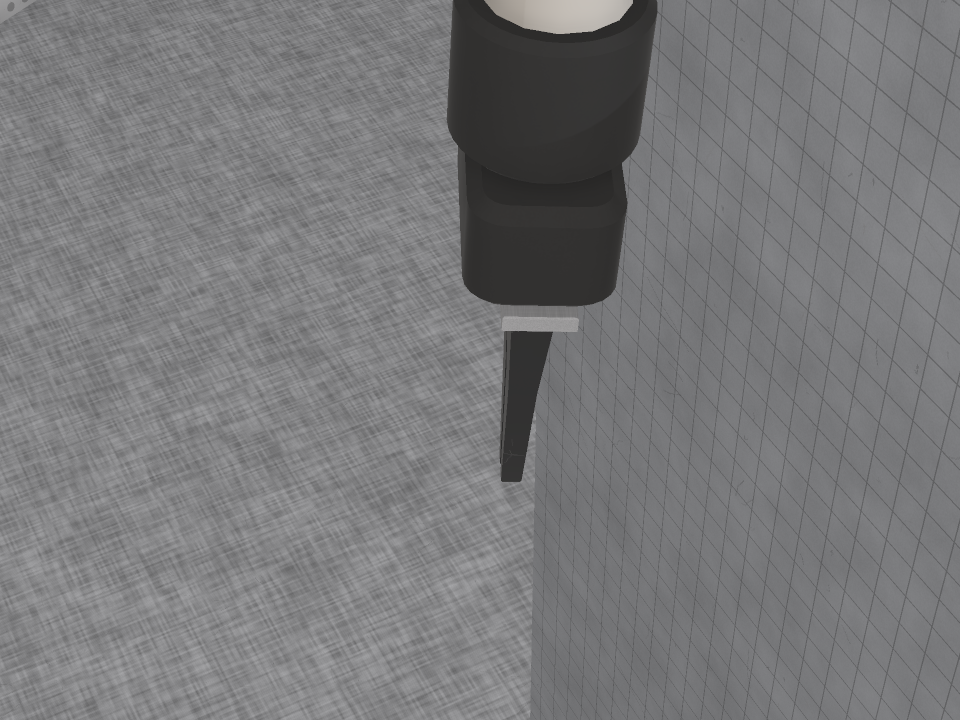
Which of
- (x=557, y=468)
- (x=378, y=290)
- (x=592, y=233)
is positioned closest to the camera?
(x=592, y=233)

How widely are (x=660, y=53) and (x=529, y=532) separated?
4.006 ft

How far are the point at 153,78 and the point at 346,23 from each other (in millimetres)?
305

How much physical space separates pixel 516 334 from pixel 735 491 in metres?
0.390

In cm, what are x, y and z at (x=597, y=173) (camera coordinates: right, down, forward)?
(3.5, -5.5, 54.9)

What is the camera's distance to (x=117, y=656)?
6.335ft

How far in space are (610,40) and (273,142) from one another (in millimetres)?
2077

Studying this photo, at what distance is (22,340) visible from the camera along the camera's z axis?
227.7 cm

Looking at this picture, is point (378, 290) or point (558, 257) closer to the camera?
point (558, 257)

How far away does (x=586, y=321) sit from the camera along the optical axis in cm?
106.4

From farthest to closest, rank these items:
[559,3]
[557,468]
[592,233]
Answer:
[557,468] → [592,233] → [559,3]

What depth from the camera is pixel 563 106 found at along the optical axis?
1.728ft

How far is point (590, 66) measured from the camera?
51.9 centimetres

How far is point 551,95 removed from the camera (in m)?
0.524

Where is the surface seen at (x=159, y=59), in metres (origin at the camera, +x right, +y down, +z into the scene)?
(-0.469, -0.440, 2.705)

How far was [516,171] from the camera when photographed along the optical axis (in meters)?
0.544

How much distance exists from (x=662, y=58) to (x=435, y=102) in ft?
5.805

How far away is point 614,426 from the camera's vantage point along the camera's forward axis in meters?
1.078

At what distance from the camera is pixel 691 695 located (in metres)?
1.108

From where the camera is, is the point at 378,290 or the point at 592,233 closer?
the point at 592,233

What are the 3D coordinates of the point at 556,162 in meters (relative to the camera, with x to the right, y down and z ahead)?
(0.022, -0.058, 0.541)

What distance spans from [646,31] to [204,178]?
79.81 inches
